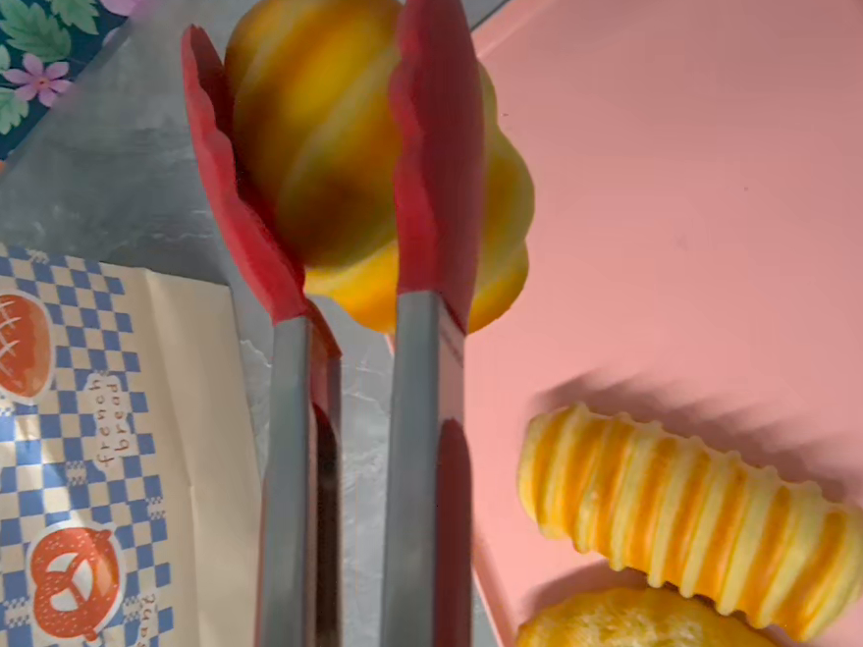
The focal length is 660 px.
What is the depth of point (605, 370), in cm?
34.2
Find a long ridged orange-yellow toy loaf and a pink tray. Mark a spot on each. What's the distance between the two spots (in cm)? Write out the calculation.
Long ridged orange-yellow toy loaf: pixel (672, 508), depth ≈ 28.6 cm
Pink tray: pixel (795, 287), depth ≈ 29.7 cm
Difference across the image ≈ 10.9 cm
Depth difference = 29.7 − 28.6 = 1.1 cm
Distance = √(difference across the image² + depth difference²) = √(10.9² + 1.1²) = 11.0 cm
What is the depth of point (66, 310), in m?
0.365
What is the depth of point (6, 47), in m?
0.584
